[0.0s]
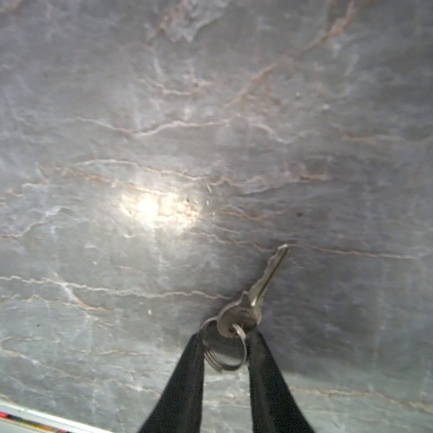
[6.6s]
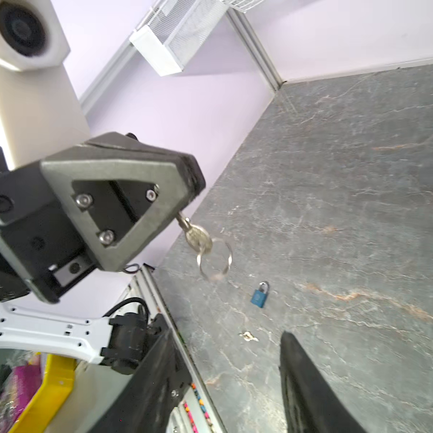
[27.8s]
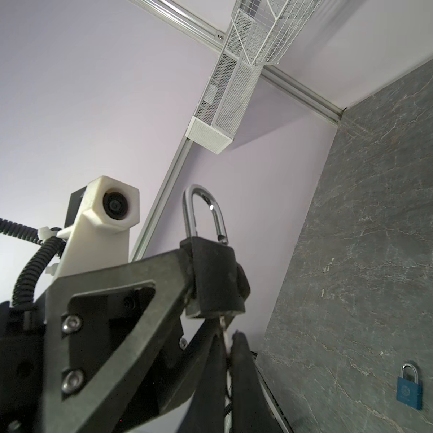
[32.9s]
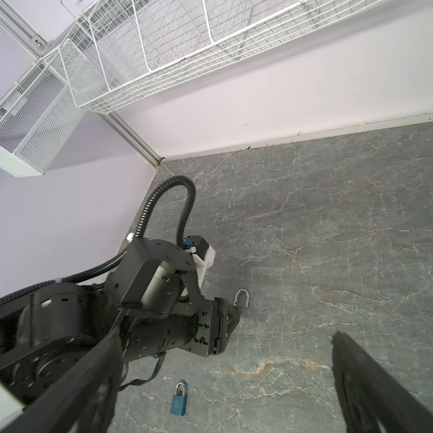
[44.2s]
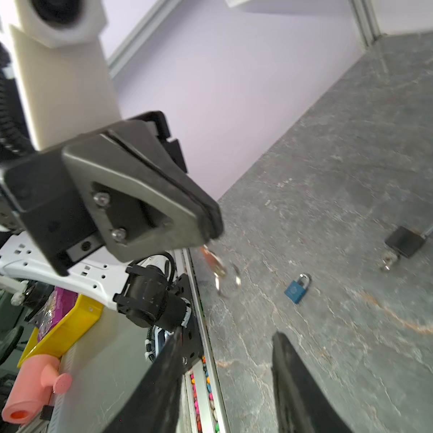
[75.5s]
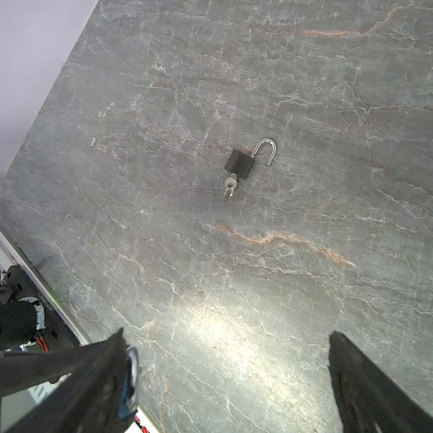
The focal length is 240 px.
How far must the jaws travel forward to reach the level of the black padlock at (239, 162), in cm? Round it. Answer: approximately 24 centimetres
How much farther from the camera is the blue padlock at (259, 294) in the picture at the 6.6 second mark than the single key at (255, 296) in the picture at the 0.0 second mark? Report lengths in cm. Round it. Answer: 36 centimetres
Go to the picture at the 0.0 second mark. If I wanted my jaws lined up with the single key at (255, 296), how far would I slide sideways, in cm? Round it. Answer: 1 centimetre to the right
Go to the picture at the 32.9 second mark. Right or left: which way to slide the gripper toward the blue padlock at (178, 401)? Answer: left
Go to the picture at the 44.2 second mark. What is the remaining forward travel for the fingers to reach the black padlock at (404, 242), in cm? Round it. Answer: approximately 19 centimetres
